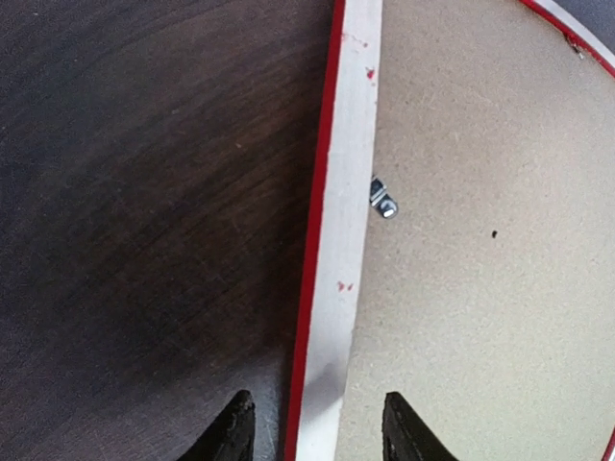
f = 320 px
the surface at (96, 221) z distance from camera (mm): 101
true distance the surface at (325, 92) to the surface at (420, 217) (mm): 59
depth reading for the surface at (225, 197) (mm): 113
